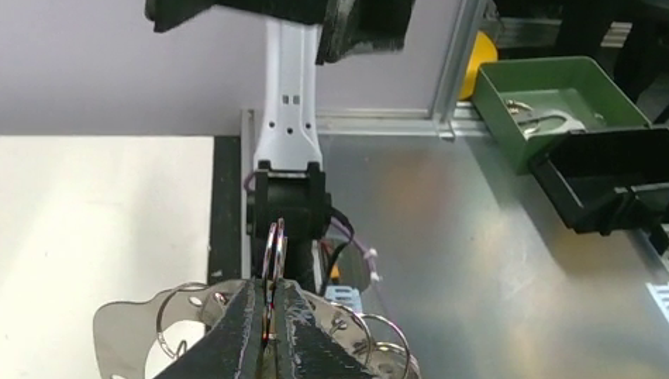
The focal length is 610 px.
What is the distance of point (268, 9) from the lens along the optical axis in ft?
0.721

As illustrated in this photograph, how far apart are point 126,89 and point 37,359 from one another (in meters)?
0.416

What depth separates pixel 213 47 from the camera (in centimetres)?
82.0

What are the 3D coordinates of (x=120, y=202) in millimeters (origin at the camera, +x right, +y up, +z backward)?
(-262, -15, -726)

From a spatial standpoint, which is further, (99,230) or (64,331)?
(99,230)

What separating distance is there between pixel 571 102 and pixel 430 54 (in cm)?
26.6

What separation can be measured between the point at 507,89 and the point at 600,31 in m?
1.303

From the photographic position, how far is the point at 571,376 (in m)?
0.620

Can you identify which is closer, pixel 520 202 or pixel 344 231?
pixel 344 231

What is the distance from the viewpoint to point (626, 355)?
2.128ft

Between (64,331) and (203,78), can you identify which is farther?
(203,78)

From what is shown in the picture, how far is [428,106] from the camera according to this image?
92.3 cm

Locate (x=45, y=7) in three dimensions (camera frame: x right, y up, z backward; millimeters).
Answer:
(-366, 230, -752)

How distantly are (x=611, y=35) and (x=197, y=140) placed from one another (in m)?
2.052

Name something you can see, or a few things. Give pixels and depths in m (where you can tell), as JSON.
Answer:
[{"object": "green bin", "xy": [549, 100], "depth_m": 0.986}, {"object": "flat holed metal plate", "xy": [130, 347]}, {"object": "ring", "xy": [275, 245]}, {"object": "black bin", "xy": [623, 174]}]

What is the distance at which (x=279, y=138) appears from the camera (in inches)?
22.74

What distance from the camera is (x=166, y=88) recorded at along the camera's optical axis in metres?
0.849

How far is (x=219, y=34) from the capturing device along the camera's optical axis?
0.809 metres
